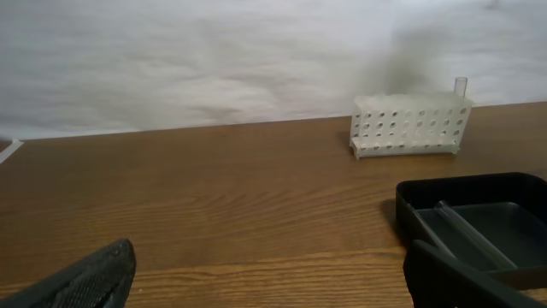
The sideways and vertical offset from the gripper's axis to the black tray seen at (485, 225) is 0.257 m to the right and 0.149 m down.
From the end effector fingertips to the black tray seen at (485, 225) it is 0.355 m.
